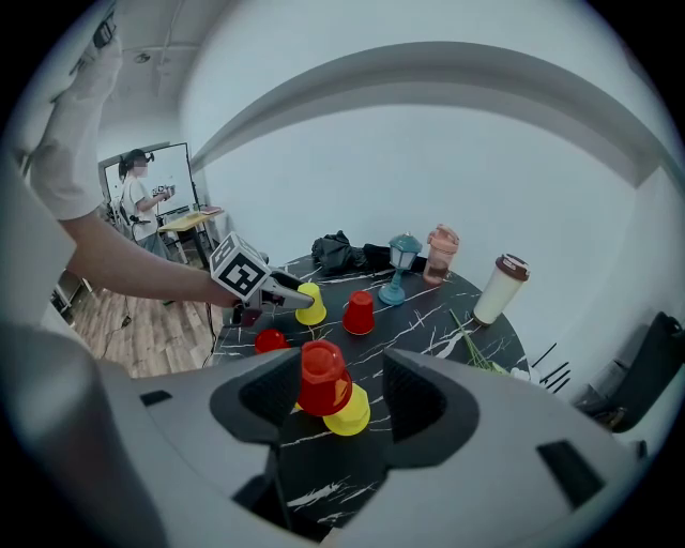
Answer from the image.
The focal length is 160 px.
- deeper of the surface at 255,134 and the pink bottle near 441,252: The surface at 255,134.
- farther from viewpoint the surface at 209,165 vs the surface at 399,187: The surface at 209,165.
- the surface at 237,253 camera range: 200 millimetres.
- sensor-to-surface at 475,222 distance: 479 millimetres.
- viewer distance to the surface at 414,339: 328 millimetres.
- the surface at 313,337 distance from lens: 333 millimetres.
